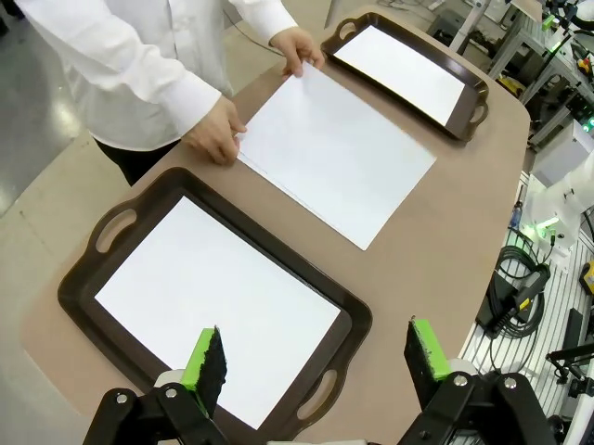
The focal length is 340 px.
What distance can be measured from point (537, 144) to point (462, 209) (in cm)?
193.7

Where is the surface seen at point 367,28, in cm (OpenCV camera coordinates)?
(19.1, -52.2, 76.9)

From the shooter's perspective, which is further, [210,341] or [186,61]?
[186,61]

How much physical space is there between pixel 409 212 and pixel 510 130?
454mm

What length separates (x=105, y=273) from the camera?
0.44 metres

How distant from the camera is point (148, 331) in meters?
0.42

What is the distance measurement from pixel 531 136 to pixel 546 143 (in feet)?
0.44

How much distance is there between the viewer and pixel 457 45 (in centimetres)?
181.0

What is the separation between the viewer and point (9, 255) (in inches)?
47.43

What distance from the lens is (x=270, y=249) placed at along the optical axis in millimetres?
495

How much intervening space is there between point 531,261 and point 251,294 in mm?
744

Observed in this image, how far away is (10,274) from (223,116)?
148.1cm

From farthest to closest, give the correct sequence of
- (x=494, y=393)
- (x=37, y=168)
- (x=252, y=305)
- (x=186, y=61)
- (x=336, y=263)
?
(x=37, y=168), (x=186, y=61), (x=336, y=263), (x=252, y=305), (x=494, y=393)

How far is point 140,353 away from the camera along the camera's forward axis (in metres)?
0.41

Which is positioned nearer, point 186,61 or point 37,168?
point 186,61

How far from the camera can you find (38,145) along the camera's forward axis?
1.44 meters

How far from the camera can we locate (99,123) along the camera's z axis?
583mm

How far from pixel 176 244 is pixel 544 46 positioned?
2.23m

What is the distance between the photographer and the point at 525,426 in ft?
0.20

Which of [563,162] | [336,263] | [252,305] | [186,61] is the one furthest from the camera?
[563,162]

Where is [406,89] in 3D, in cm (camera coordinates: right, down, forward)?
(25.2, -30.8, 69.2)

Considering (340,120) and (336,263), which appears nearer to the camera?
(336,263)

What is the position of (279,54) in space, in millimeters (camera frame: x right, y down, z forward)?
(-96, -1083, 1937)
